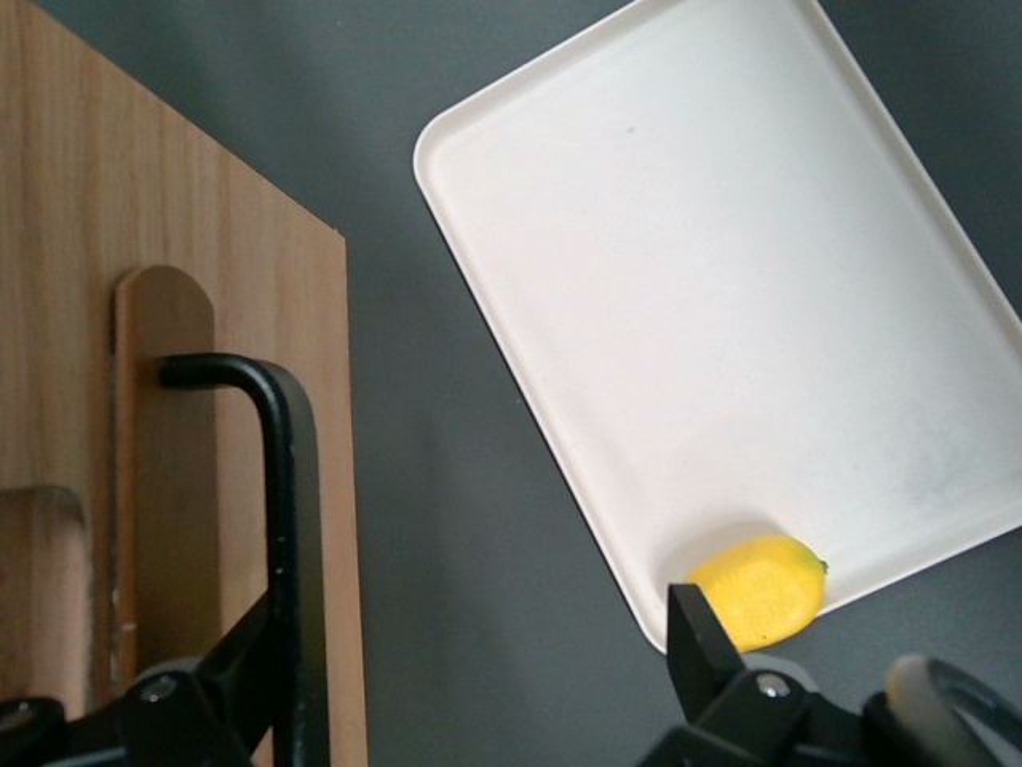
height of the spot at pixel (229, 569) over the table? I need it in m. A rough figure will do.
0.24
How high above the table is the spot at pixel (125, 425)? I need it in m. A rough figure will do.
0.27
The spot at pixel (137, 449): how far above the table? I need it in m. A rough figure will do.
0.27
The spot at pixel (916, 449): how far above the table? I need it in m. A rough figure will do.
0.00
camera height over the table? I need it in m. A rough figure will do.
0.39
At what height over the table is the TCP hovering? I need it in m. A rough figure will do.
0.24
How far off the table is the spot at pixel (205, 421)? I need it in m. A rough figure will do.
0.25
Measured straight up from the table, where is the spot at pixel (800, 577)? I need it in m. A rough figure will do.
0.04
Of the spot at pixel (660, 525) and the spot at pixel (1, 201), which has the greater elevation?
spot at pixel (1, 201)
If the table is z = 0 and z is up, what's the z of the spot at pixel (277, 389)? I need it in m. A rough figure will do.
0.26
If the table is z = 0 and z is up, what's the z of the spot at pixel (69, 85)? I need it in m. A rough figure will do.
0.27
